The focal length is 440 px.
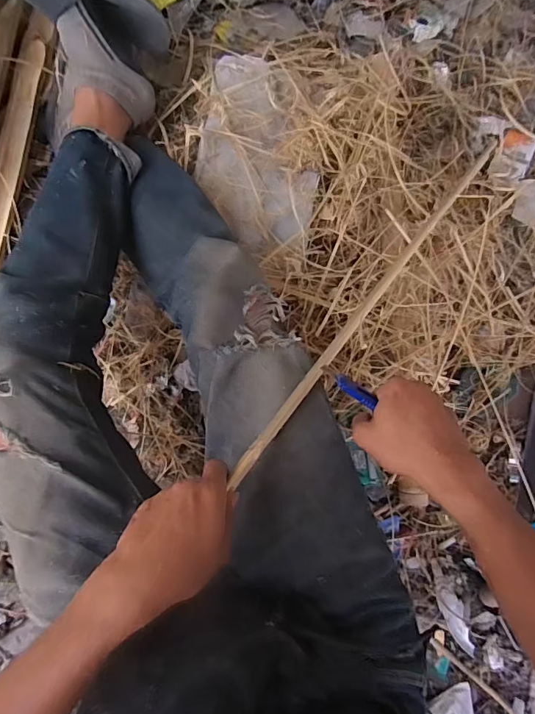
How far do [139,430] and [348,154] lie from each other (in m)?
0.564

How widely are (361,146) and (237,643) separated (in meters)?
0.701

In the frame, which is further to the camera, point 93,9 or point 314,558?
point 93,9

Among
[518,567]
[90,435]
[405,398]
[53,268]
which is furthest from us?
[53,268]

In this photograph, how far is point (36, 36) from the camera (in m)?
0.747

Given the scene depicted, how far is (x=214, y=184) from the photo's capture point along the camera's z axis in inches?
27.30

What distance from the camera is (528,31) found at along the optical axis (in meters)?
0.923

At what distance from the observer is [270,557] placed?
0.433 meters

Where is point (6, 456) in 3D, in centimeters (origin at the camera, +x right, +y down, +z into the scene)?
(-26.1, 10.0, 43.1)

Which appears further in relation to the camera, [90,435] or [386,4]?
[386,4]

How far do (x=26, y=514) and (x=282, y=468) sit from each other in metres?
0.258

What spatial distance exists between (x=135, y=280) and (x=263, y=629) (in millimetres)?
548

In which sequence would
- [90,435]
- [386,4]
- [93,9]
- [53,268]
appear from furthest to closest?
[386,4] → [93,9] → [53,268] → [90,435]

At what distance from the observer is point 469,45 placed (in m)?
0.891

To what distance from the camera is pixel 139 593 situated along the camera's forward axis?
0.292 metres

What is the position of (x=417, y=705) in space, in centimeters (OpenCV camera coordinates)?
(14.2, 33.2, 40.4)

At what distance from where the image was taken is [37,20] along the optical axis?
0.743 metres

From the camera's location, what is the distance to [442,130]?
2.740 feet

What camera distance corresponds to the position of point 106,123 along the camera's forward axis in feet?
2.169

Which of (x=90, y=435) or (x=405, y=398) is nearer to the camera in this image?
(x=405, y=398)

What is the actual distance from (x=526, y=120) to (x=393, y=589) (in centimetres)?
87.2

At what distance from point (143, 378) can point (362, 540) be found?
1.367 feet

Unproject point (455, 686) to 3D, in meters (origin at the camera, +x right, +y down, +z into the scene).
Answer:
(0.290, 0.510, 0.658)
